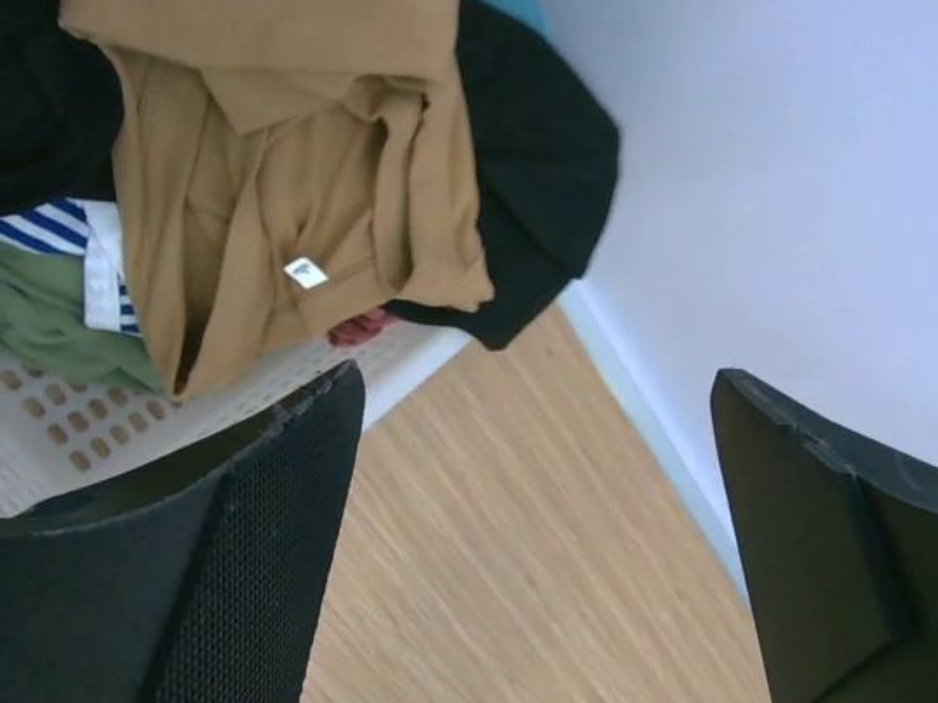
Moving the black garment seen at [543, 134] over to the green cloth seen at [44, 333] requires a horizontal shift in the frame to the left.
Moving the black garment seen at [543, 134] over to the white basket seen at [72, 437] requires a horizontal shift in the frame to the left.
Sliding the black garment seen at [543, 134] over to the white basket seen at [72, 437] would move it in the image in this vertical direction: down.
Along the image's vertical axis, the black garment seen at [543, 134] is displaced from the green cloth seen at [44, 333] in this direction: up.
